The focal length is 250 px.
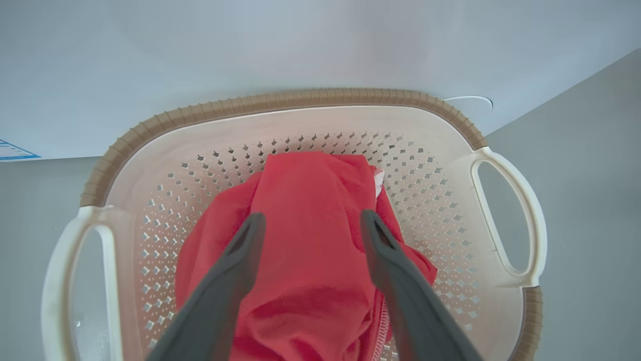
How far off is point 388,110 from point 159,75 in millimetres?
152

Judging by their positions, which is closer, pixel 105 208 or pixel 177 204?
pixel 105 208

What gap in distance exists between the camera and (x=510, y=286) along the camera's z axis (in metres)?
0.178

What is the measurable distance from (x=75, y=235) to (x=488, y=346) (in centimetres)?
27.8

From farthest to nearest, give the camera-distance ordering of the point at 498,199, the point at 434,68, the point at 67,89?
1. the point at 498,199
2. the point at 434,68
3. the point at 67,89

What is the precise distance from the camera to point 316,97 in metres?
0.168

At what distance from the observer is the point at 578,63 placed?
0.185 metres

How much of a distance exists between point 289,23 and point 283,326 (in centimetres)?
15.4

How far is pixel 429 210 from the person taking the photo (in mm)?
236

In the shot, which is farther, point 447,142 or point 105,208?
point 447,142

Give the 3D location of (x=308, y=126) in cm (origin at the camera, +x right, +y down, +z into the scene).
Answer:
(-0.9, -3.7, 18.8)

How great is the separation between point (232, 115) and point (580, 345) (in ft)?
1.658

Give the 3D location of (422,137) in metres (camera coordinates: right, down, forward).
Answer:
(0.089, -0.033, 0.211)

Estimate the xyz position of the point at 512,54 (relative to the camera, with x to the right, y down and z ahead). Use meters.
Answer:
(0.132, -0.083, 0.163)

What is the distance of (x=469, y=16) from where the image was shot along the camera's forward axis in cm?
12.6

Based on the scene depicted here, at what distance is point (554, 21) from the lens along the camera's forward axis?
0.137 m

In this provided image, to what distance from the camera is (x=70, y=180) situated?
23.6cm

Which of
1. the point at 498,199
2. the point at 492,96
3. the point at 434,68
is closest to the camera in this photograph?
the point at 434,68

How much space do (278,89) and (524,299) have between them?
227mm

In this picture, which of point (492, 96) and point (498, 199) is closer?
point (492, 96)

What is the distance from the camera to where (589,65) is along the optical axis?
0.628ft

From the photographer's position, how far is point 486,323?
18.4 centimetres
